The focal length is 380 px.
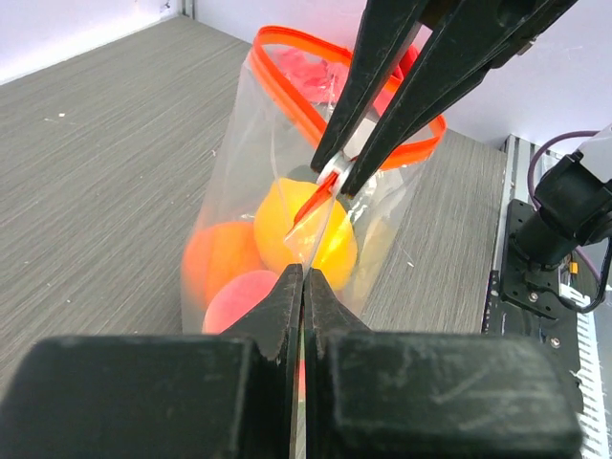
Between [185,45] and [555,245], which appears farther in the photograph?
[185,45]

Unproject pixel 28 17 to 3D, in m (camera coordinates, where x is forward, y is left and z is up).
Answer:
(0.542, 0.406, 0.312)

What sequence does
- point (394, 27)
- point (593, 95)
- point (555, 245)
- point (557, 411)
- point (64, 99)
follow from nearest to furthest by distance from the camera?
point (557, 411), point (394, 27), point (555, 245), point (64, 99), point (593, 95)

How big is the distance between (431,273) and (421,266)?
15mm

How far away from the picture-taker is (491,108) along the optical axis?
0.709m

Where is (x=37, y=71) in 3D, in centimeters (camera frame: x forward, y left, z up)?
(55.6, 40.3, 24.0)

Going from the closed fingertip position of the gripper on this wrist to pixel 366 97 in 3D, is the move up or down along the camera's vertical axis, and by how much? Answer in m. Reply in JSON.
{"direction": "up", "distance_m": 0.061}

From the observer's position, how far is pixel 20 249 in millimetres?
365

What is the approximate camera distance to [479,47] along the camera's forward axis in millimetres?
102

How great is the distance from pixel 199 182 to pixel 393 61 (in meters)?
0.393

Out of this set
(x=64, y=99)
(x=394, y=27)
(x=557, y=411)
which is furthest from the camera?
(x=64, y=99)

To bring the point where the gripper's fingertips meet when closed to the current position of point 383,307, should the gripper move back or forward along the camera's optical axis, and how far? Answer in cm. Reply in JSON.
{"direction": "forward", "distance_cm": 25.7}

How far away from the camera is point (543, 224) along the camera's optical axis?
452 millimetres

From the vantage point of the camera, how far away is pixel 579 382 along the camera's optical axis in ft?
1.281

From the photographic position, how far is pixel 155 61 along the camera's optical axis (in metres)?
0.638

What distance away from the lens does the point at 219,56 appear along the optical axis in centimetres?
69.2

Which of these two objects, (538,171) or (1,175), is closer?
(1,175)

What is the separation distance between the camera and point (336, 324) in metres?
0.087

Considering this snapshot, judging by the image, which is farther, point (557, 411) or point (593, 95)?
point (593, 95)

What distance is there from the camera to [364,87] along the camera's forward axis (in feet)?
0.394

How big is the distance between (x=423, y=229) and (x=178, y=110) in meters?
0.396

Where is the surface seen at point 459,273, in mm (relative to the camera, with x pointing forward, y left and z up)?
(461, -189, -53)

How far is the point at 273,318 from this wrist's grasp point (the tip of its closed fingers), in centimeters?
5.9

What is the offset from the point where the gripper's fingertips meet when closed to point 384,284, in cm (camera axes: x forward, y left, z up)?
(27.7, -9.1, -4.4)

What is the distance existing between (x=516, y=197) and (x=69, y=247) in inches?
24.26

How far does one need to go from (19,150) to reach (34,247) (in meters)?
0.156

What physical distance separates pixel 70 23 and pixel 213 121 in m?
0.304
